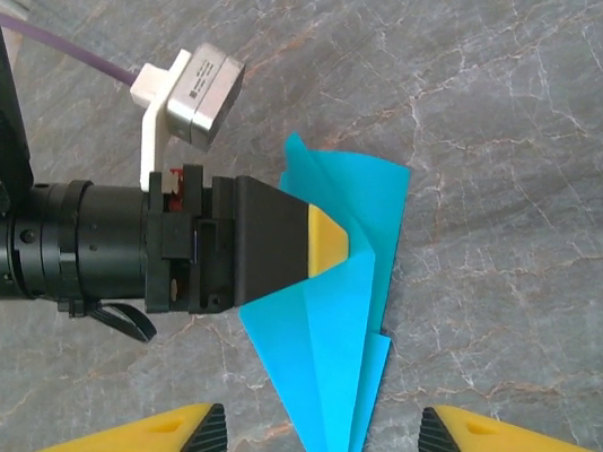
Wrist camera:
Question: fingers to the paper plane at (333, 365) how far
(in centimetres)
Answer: 14.2

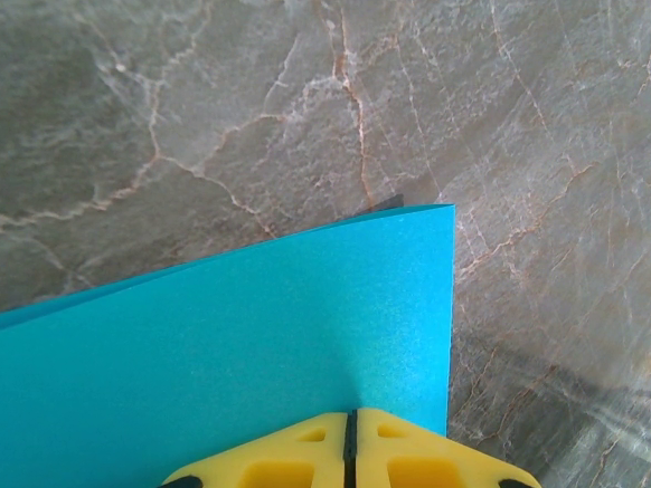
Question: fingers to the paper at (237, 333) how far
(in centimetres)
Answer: 3.9

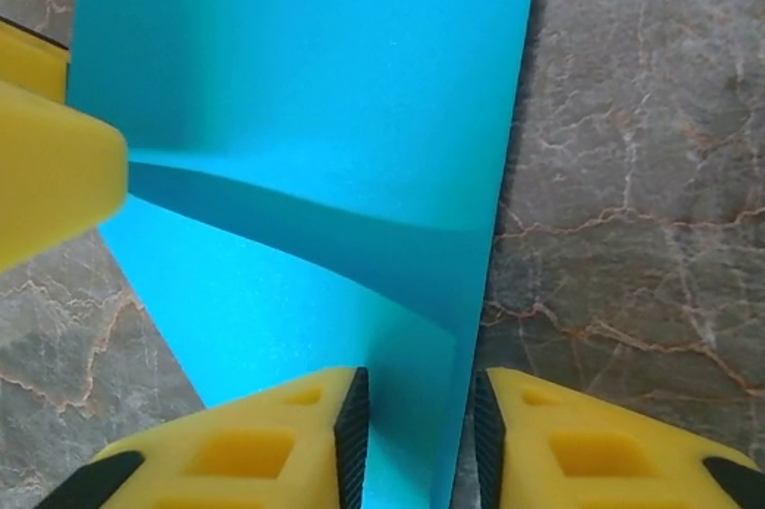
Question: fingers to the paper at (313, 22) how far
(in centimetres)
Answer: 7.2

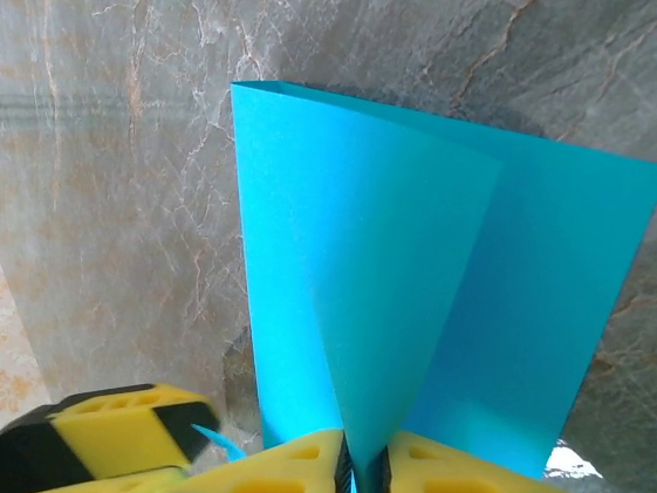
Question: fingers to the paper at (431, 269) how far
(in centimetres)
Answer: 3.9

